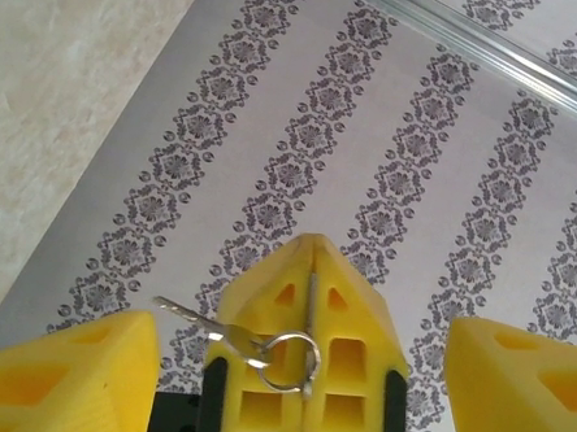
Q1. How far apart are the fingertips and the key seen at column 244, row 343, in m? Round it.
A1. About 0.03 m

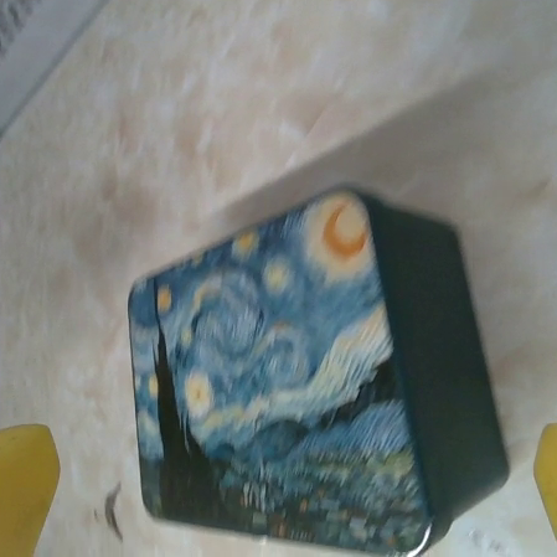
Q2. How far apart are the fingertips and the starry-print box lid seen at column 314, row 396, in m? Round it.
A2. About 0.09 m

